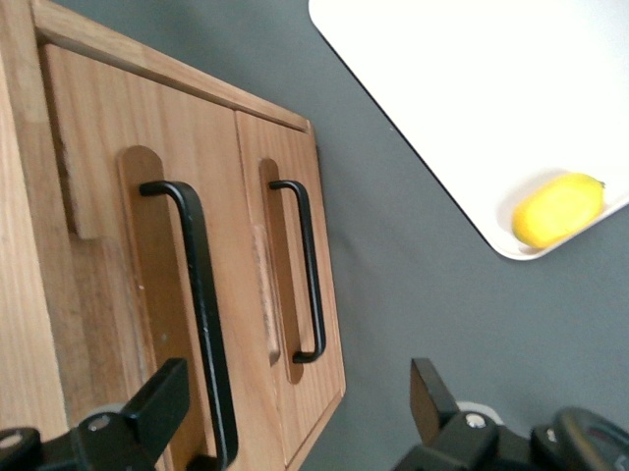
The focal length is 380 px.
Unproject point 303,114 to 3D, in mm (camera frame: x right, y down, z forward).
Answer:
(-19, -148, 461)

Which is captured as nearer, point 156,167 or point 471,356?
point 156,167

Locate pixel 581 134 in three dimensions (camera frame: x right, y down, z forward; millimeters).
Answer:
(249, -96, 356)

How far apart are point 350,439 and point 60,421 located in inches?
16.18

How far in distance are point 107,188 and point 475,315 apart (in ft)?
1.235

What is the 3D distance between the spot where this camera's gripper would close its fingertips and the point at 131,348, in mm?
95

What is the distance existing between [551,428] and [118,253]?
0.192 meters

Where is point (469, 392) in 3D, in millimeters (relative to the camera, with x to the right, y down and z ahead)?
(171, 180, 429)

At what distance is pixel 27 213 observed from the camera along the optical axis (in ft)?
0.505

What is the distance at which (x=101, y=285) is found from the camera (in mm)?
183

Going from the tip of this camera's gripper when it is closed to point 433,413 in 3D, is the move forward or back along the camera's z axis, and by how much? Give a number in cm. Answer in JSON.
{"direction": "back", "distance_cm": 5.0}

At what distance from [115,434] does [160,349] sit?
0.385 ft

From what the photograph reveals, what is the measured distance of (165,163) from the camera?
0.228 metres

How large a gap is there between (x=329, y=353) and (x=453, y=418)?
35.7cm

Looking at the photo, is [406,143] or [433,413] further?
[406,143]

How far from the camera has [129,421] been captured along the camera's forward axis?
10.6 cm

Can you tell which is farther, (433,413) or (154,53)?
(154,53)

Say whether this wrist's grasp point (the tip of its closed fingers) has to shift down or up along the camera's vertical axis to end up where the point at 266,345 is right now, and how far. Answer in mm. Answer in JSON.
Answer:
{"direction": "down", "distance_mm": 39}

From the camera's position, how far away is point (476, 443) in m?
0.086

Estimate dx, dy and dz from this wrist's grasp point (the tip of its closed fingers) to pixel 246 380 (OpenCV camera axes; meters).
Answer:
(-0.045, 0.056, 0.130)

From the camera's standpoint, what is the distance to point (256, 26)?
466mm

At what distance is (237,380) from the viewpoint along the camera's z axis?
0.275m

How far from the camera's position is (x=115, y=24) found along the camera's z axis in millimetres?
547

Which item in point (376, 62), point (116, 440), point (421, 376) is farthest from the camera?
point (376, 62)

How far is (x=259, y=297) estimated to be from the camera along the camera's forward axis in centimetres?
31.4

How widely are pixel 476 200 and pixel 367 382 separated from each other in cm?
25.8

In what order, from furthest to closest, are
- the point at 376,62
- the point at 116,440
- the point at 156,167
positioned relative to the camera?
the point at 376,62 > the point at 156,167 > the point at 116,440
